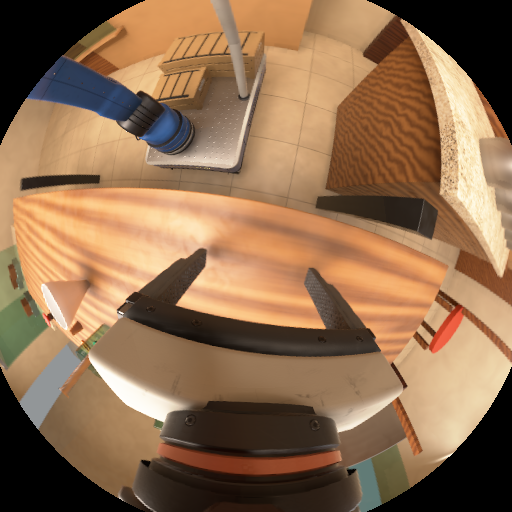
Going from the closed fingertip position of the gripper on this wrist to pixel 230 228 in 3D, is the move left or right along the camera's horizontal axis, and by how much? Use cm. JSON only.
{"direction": "left", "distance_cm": 3.4}

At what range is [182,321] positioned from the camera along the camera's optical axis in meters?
0.07

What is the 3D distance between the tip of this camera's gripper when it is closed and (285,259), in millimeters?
43

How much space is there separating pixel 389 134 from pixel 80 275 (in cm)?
102.7

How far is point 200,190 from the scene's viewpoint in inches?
38.90

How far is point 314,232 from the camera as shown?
211 millimetres

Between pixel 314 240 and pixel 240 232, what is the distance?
0.10 metres

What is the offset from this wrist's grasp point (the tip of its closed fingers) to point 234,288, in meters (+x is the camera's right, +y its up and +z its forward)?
(-0.033, -0.034, 0.033)

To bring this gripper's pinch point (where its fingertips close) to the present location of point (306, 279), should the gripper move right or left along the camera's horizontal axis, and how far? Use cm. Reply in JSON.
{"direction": "right", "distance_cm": 6.3}

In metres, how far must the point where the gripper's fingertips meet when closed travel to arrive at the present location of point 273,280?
0.04

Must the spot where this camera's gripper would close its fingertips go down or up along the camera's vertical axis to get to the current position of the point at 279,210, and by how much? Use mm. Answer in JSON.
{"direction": "up", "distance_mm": 71}

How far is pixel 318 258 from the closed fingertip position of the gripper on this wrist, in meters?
0.09

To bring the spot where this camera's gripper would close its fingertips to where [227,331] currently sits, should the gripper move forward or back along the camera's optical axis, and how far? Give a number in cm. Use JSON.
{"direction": "back", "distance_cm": 14.1}

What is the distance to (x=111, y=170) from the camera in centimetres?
91.0

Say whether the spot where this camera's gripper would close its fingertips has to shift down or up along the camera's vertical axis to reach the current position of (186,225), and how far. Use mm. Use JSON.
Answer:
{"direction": "up", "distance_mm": 55}

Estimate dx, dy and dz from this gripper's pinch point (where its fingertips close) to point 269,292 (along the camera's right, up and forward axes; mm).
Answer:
(18, -40, 33)

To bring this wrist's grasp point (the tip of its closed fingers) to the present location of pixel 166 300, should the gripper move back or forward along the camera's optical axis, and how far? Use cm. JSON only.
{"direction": "back", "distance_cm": 10.4}

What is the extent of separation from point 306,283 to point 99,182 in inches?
70.11

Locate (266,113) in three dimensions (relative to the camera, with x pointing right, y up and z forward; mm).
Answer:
(68, 920, 810)

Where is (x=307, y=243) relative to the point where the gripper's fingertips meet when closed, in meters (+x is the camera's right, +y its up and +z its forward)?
(0.067, 0.030, 0.009)
